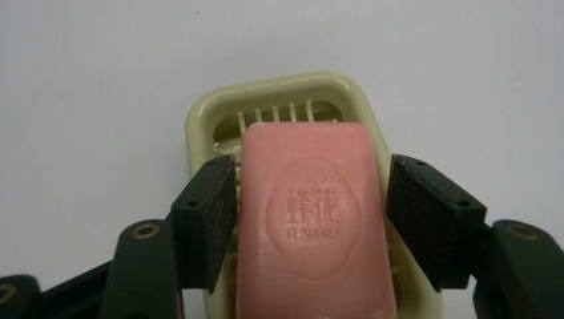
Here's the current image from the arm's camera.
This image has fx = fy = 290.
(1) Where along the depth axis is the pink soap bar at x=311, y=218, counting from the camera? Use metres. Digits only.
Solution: 0.081
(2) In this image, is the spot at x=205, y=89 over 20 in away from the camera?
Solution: no
